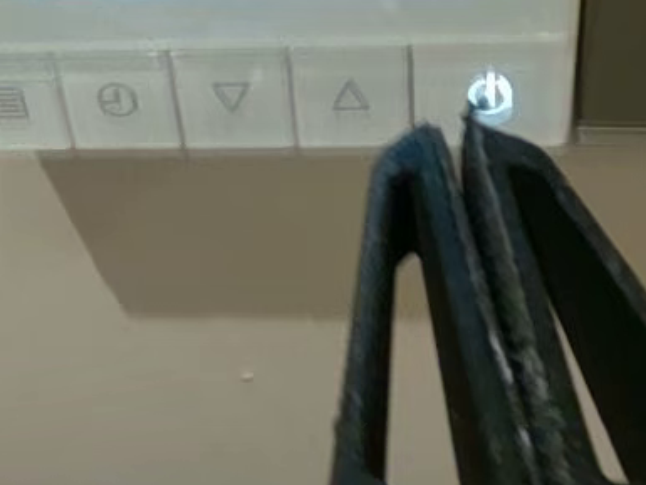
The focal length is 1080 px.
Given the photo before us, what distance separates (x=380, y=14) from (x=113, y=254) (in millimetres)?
72

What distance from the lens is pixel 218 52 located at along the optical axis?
0.14 meters

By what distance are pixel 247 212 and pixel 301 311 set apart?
0.073ft

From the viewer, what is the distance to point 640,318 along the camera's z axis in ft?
0.32

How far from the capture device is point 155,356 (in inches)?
7.83

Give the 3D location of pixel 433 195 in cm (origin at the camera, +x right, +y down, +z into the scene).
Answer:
(1.1, -0.5, 11.0)

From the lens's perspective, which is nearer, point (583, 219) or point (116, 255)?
point (583, 219)

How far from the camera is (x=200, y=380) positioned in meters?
0.20

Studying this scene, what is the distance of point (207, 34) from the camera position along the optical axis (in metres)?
0.14

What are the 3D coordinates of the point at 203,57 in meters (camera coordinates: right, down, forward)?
(-0.016, -0.025, 0.143)

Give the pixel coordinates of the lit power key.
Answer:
[490,96]

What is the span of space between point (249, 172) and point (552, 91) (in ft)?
0.18

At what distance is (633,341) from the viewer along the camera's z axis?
0.10m

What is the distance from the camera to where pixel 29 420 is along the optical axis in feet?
0.69

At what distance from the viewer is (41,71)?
147 mm
